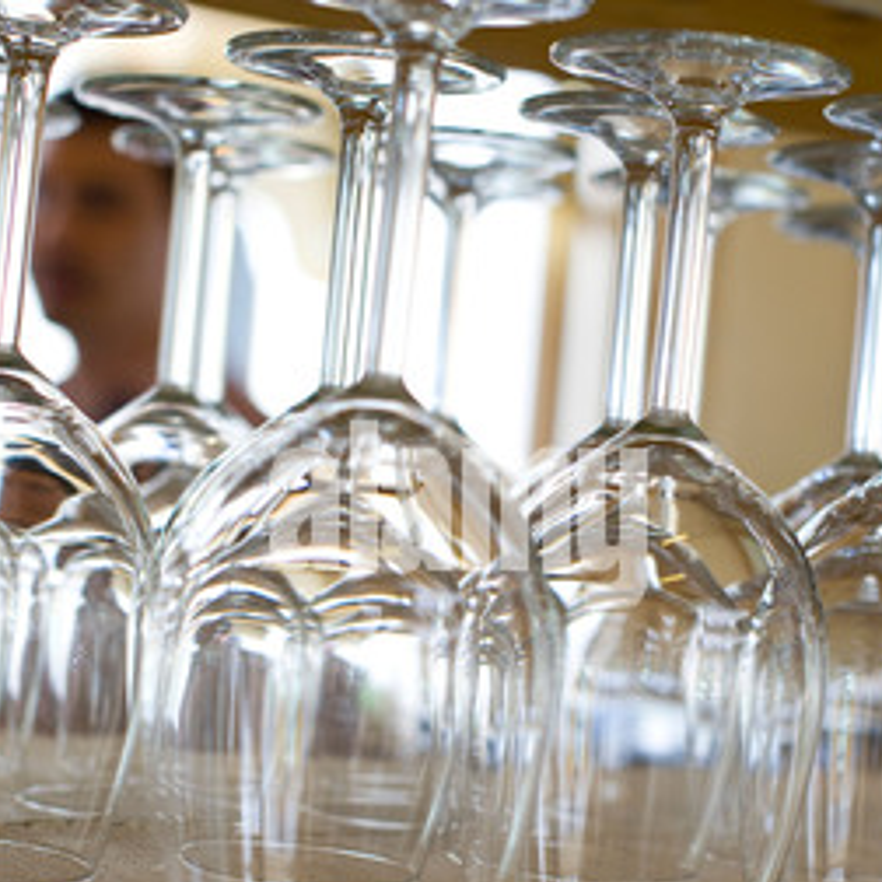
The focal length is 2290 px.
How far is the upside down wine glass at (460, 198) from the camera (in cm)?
93.6
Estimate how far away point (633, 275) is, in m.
0.769
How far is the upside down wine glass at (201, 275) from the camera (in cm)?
85.4
